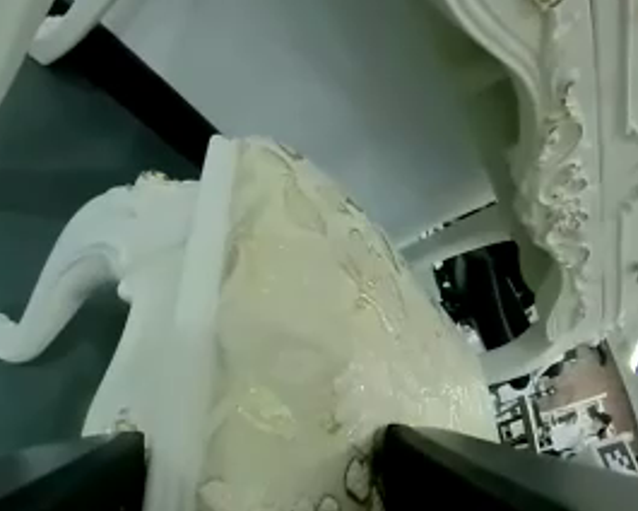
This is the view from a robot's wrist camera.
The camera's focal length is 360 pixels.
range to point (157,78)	61.9 cm
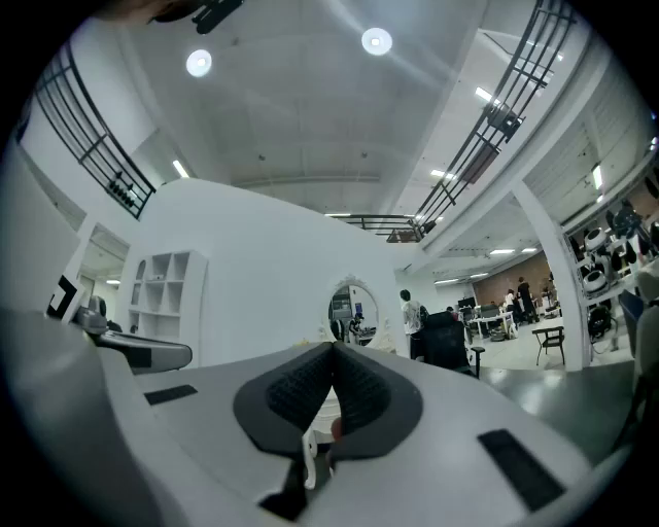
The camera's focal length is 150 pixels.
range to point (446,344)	148.1 cm
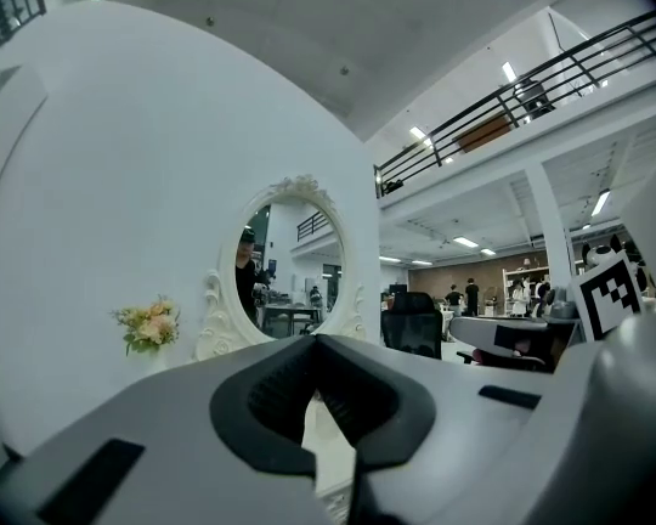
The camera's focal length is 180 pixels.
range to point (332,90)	349.8 cm
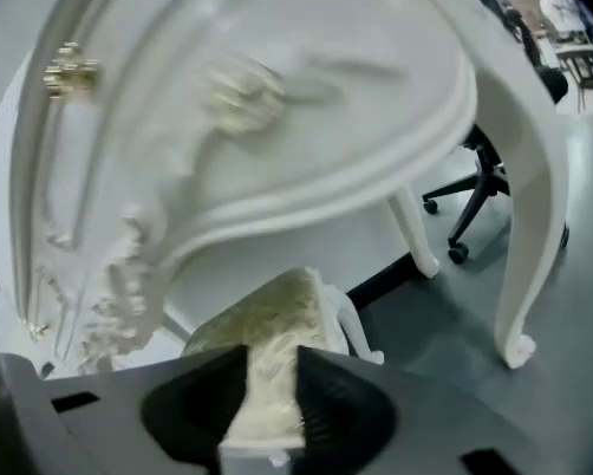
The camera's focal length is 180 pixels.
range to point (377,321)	56.4 cm
